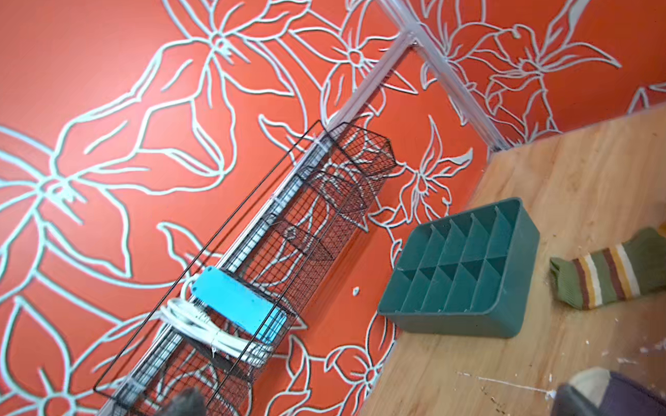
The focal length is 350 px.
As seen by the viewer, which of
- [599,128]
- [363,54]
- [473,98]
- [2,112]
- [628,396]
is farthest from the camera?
[473,98]

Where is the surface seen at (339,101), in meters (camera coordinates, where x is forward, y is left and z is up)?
(0.790, -0.019, 0.226)

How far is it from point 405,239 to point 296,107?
0.382 meters

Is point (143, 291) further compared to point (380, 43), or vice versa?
point (380, 43)

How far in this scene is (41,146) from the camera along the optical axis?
57.6 centimetres

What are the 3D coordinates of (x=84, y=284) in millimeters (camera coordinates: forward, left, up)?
(584, 375, -109)

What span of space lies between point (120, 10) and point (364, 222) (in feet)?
1.879

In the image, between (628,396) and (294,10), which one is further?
(294,10)

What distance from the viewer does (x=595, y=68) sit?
67.9cm

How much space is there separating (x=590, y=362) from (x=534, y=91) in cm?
61.7

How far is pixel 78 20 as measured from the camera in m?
0.605

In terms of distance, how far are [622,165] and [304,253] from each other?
2.035 feet

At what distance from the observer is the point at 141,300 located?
61.1cm

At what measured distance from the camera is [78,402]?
56.9cm

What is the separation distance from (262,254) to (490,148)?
715 millimetres

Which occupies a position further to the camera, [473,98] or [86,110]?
[473,98]

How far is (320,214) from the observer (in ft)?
2.470

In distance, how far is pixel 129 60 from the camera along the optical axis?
630 millimetres

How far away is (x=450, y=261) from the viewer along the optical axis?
0.702 meters

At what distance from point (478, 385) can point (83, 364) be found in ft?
1.994

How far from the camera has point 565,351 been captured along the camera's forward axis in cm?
45.7

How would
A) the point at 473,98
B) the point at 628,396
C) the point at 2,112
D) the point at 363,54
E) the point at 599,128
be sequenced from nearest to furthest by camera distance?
the point at 628,396, the point at 2,112, the point at 599,128, the point at 363,54, the point at 473,98

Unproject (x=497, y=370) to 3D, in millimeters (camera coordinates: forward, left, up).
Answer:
(525, -262, -241)
